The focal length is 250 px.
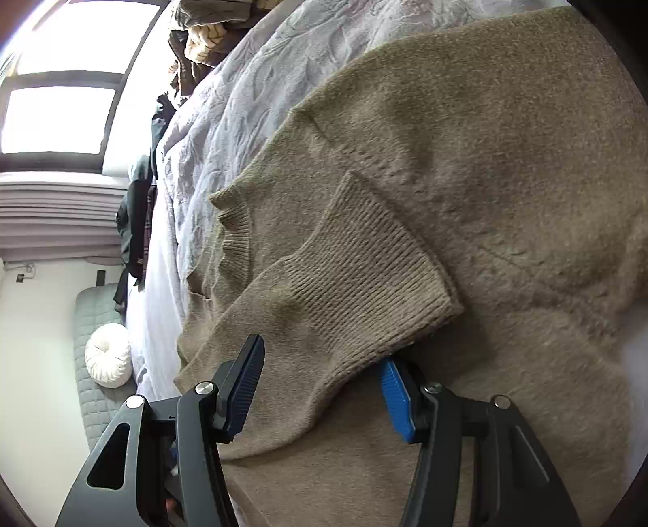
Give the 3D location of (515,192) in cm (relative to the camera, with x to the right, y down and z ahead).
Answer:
(7.1, -3.0, 6.6)

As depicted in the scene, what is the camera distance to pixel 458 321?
0.086 m

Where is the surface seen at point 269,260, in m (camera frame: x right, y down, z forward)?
(-0.033, -0.010, 0.162)

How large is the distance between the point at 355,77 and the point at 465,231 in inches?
3.84

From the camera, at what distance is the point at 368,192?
0.338ft

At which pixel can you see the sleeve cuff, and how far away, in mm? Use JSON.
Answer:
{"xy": [365, 276], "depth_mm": 104}

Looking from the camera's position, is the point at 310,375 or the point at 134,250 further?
the point at 134,250

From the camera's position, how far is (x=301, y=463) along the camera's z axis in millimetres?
148

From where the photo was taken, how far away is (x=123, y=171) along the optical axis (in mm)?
1303

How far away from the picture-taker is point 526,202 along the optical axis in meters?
0.064

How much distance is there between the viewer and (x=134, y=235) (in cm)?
56.1

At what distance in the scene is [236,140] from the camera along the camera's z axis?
187 mm

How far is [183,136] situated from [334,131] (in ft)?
1.448

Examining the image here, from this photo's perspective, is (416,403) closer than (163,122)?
Yes

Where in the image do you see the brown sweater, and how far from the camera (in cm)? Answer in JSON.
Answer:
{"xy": [466, 170], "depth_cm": 7.8}

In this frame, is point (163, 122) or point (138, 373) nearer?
point (163, 122)

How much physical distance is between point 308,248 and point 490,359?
98 mm

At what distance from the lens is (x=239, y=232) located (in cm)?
18.1

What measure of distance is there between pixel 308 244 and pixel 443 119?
8.9 cm
